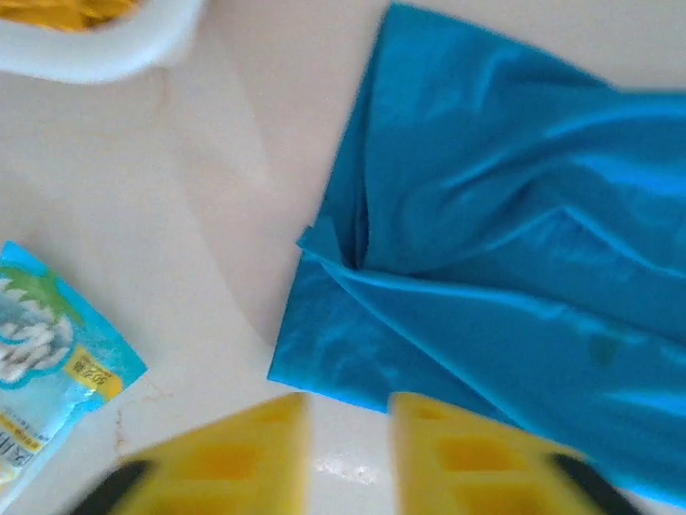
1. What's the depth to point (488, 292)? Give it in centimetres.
22.6 centimetres
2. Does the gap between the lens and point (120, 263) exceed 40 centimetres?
no
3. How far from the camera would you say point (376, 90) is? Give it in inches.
8.6 inches
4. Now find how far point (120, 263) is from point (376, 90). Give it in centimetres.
16.2 centimetres
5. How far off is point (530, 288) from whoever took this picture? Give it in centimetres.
23.0 centimetres
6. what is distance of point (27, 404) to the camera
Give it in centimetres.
20.9 centimetres
